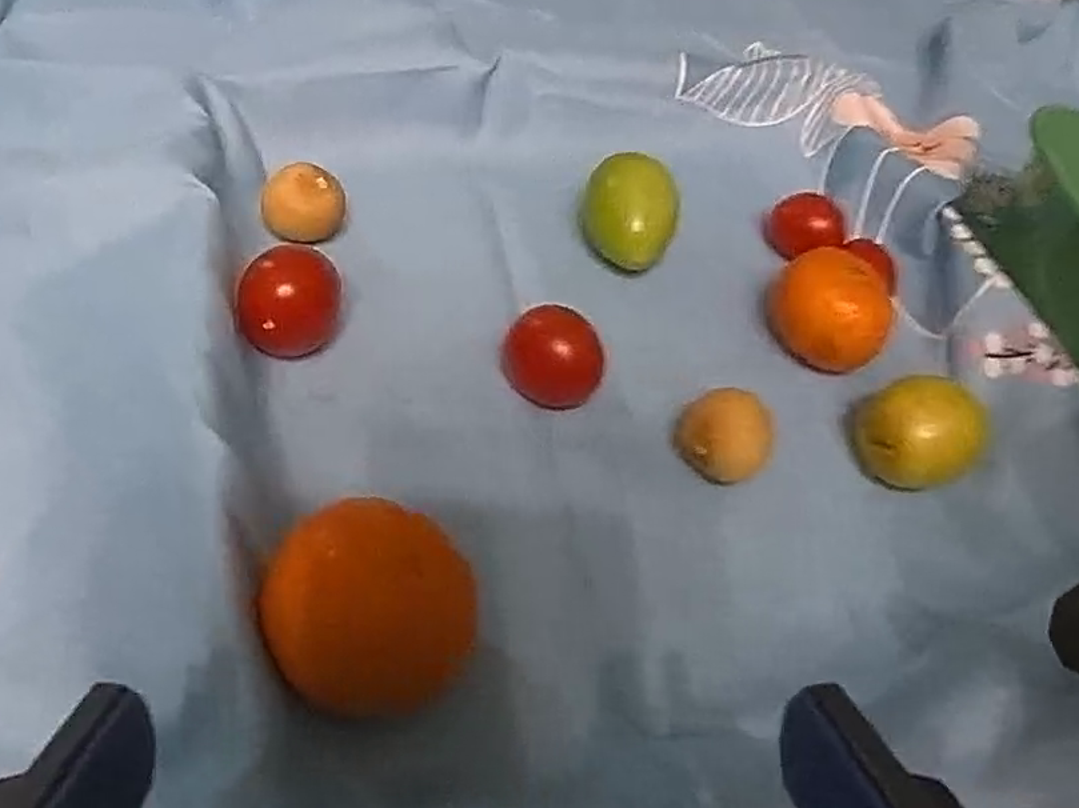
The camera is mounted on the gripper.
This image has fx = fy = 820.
To get the green fruit at pixel (627,207) over to the orange at pixel (368,598), would it have to go right or left in the image?
Answer:
left
To get the green fruit at pixel (627,207) over to the orange at pixel (368,598), would it have to move closer to the camera or farther from the camera?
Answer:
closer
In the image, going from the green fruit at pixel (627,207) to the orange at pixel (368,598), is the direction up or down?
Answer:
down
